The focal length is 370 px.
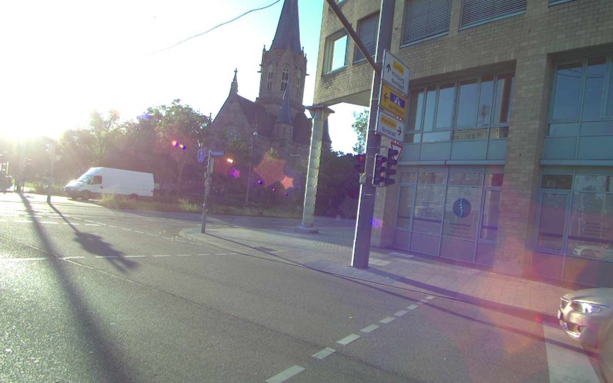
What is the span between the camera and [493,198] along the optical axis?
1289cm

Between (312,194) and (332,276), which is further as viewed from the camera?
(312,194)

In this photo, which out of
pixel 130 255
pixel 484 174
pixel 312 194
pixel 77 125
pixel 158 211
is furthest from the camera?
pixel 77 125

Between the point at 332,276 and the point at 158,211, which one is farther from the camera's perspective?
the point at 158,211

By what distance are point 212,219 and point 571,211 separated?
20.2 metres

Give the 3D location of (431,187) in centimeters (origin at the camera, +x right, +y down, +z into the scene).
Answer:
(506, -13, 1470)

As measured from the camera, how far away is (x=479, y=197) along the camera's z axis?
43.4 feet

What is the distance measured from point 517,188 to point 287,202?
6444 centimetres

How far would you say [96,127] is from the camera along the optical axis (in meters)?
75.6

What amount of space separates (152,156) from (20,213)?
1788 inches

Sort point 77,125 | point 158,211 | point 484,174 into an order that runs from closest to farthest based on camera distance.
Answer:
1. point 484,174
2. point 158,211
3. point 77,125

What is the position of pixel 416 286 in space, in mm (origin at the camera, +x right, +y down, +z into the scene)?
(2714, 2268, 8918)

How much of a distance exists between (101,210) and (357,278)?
16631mm

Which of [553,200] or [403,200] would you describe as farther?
[403,200]

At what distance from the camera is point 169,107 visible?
1807 inches

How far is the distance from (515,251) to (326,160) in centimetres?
6129

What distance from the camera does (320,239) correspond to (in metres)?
17.6

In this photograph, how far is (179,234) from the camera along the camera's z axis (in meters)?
15.0

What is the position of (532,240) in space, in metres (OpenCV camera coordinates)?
(7.29, 1.53, 11.63)

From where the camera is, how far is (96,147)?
8014cm

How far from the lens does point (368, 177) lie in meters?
10.6

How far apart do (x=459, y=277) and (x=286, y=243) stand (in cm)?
665

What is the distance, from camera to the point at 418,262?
1235cm
